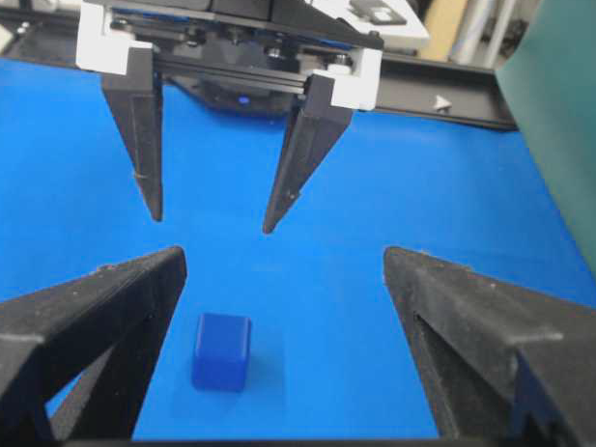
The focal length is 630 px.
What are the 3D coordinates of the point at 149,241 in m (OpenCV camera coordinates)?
(-0.132, 0.016, 0.556)

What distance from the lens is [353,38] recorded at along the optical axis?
0.257 m

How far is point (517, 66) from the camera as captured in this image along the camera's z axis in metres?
0.910

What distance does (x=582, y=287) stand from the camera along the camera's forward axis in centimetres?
61.6

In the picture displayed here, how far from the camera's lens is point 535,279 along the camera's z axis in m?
0.613

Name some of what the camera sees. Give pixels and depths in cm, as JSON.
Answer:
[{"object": "block", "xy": [221, 351], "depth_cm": 42.4}, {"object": "black rail", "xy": [462, 85], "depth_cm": 93.4}, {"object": "green curtain", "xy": [568, 128], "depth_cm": 74.8}]

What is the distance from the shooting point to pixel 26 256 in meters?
0.515

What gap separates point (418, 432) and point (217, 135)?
0.406 m

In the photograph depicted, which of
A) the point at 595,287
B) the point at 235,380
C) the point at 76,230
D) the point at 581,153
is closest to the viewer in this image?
the point at 235,380

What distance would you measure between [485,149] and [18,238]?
549mm

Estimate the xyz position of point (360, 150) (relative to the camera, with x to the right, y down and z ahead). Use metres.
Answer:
(0.074, -0.087, 0.743)

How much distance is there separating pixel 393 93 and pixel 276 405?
0.549 m

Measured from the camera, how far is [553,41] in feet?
2.726

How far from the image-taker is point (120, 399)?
4.96 inches

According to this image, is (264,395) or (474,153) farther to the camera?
(474,153)

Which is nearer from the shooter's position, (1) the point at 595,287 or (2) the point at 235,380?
(2) the point at 235,380

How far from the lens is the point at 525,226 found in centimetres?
67.9

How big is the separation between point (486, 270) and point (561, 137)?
0.247 metres
